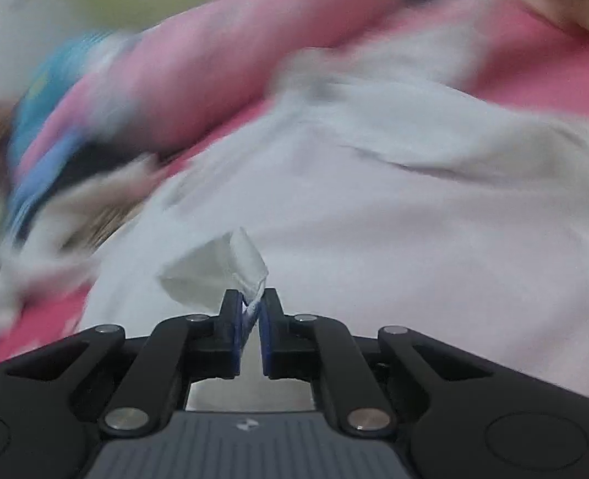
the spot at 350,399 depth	66 millimetres
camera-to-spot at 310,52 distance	508 millimetres
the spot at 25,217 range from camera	569 millimetres
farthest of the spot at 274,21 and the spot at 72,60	the spot at 72,60
